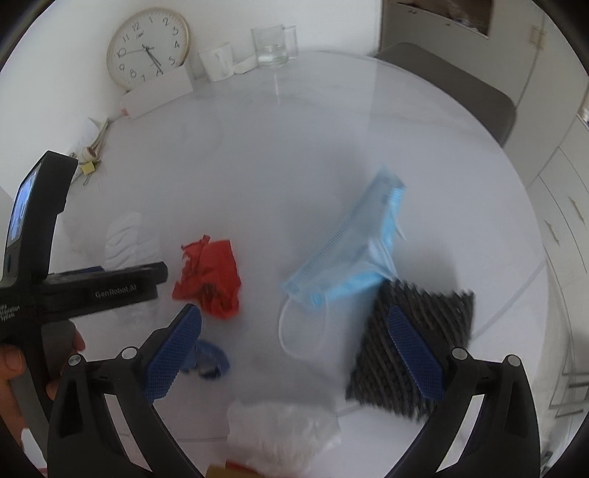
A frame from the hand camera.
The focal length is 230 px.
From the lens, the surface at (332, 241) is about 229 mm away.
The surface at (355, 389) appears at a camera distance of 151 mm.
From the camera's viewpoint, the farther of the surface at (384, 278) and the surface at (376, 79) is the surface at (376, 79).
Between the surface at (442, 260) and the surface at (355, 389), the distance is 160 mm.
Relative to the camera, the surface at (380, 355) sits at a depth of 158 mm.
